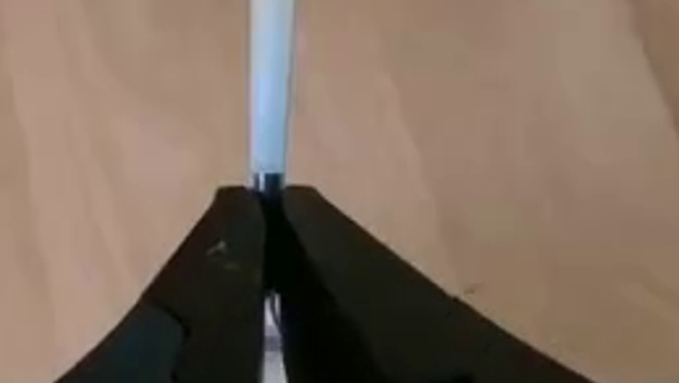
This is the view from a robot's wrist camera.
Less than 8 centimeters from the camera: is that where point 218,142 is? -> no
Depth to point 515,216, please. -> roughly 17.8 centimeters
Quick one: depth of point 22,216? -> roughly 20.4 centimeters
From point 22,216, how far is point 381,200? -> roughly 9.0 centimeters
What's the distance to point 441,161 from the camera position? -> roughly 18.2 centimeters
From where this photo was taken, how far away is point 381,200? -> roughly 18.4 centimeters
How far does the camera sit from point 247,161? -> roughly 19.1 centimeters
